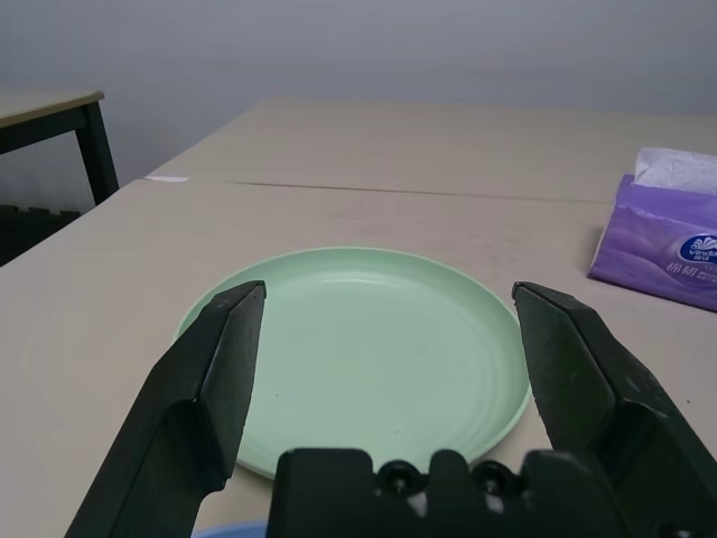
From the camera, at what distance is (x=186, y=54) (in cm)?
145.8

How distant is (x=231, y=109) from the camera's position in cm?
153.1

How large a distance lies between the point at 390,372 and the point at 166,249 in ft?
0.78

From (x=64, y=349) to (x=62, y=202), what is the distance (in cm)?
193.3

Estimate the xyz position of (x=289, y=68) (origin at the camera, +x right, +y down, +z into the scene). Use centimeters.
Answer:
(-22.2, -65.8, 142.0)

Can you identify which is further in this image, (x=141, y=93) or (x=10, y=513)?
(x=141, y=93)

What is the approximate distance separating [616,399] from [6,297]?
0.38 metres

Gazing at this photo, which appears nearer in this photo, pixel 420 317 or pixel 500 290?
pixel 420 317

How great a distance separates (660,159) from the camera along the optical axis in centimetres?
33.1

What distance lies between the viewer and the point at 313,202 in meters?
0.48

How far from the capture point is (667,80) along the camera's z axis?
45.38 inches

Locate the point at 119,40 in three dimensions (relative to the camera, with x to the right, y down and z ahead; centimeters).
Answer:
(-80.4, -77.8, 146.8)

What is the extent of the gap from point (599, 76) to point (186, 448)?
1411 millimetres

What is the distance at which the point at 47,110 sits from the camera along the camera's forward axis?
3.114ft

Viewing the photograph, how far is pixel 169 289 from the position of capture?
1.053 ft

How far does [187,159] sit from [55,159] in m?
1.52

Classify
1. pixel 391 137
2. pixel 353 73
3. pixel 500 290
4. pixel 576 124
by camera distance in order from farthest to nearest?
pixel 353 73 → pixel 576 124 → pixel 391 137 → pixel 500 290

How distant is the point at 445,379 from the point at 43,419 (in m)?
0.20

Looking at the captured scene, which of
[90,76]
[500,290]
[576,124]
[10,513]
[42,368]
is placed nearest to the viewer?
[10,513]

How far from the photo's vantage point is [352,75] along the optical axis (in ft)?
4.53

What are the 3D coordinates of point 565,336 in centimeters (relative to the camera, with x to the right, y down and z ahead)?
(4.6, 1.4, 9.7)

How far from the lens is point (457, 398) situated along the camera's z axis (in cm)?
22.2

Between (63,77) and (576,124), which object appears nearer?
(576,124)
